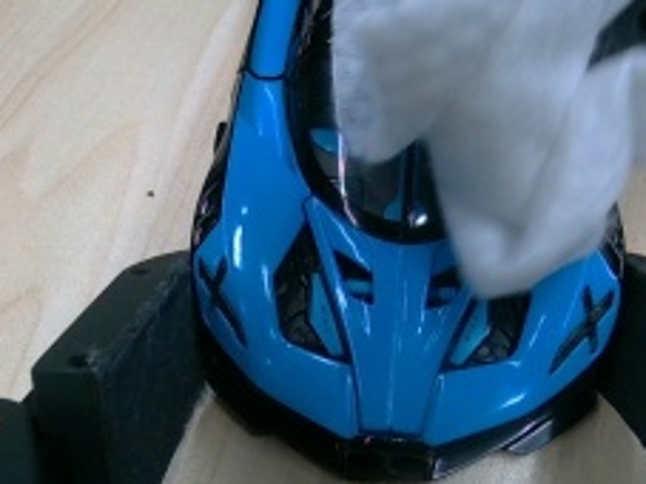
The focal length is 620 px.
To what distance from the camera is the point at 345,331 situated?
7.9 cm

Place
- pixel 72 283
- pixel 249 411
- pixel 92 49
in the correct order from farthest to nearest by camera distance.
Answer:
pixel 92 49
pixel 72 283
pixel 249 411

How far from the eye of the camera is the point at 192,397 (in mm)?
87

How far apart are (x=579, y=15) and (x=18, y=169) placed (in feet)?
0.40

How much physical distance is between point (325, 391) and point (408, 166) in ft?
0.10

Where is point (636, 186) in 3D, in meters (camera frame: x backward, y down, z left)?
(-0.121, -0.011, -0.063)

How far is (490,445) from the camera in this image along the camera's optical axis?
0.08 meters

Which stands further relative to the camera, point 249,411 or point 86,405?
point 249,411

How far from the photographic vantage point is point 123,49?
0.499 feet

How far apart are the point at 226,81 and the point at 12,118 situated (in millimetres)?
50

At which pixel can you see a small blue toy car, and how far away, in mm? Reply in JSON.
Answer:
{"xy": [371, 323], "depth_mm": 79}

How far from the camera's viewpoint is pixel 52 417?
0.06 m

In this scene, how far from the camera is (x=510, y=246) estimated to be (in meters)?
0.07

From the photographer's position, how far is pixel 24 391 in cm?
11.2

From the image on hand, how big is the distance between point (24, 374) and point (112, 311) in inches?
2.09

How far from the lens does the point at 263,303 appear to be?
8.1cm

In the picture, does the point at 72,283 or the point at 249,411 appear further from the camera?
the point at 72,283

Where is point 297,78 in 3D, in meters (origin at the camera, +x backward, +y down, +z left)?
(-0.095, -0.025, 0.004)
